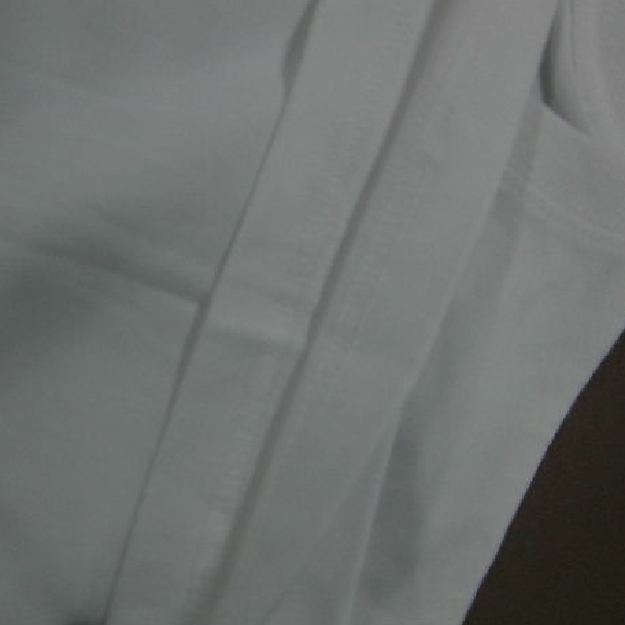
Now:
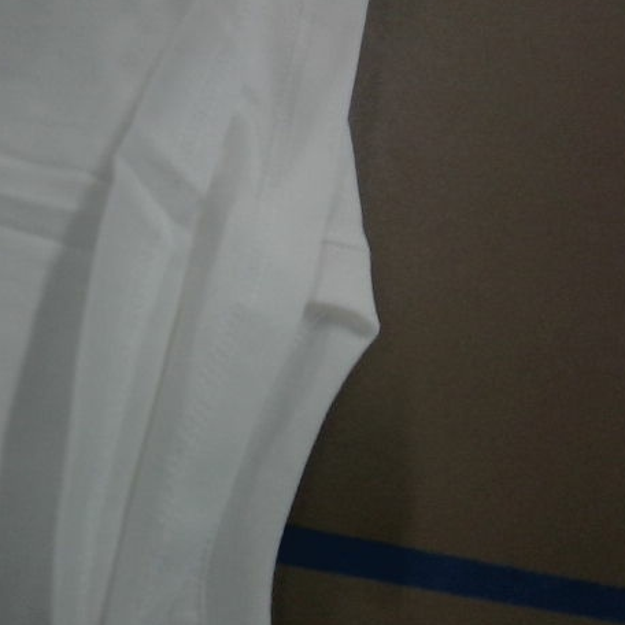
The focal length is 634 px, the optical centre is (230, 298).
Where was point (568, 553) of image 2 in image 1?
out of view
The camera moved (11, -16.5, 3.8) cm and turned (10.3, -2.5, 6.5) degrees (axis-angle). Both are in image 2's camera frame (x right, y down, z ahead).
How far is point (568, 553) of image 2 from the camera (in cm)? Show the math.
Same point in image 1: out of view, so can't triangulate
Depth ≈ 18.3 cm
